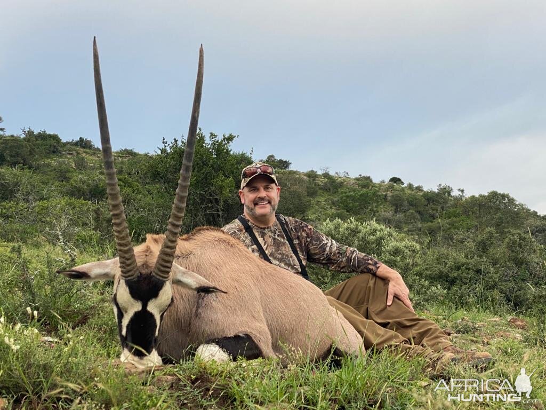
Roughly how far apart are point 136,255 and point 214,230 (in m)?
1.03

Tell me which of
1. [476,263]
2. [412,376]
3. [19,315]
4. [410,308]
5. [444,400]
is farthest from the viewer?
[476,263]

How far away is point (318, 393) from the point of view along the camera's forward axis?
102 inches

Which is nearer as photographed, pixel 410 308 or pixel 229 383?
pixel 229 383

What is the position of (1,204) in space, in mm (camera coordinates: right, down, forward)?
(-10049, -10, 15477)

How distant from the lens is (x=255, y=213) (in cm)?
567

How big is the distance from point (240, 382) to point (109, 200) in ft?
5.78

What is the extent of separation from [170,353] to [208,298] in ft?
1.90

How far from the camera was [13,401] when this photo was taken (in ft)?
7.30

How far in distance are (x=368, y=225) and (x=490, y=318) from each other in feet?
15.7

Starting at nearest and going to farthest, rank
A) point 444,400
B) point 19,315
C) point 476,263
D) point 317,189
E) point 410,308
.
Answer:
point 444,400
point 19,315
point 410,308
point 476,263
point 317,189

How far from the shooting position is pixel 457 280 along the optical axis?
34.1 ft

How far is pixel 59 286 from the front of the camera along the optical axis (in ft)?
15.0

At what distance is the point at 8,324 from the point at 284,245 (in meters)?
3.31

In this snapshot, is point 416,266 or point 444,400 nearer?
point 444,400

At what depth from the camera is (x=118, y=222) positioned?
3.34m

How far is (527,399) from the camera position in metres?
3.14

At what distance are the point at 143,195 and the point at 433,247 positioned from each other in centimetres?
1294

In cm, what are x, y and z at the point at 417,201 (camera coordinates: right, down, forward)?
(1698, -41, 4906)

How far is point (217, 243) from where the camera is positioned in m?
4.29

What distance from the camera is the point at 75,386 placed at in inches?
85.7

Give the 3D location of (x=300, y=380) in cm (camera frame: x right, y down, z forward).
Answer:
(18, 114, 272)

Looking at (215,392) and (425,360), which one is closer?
(215,392)
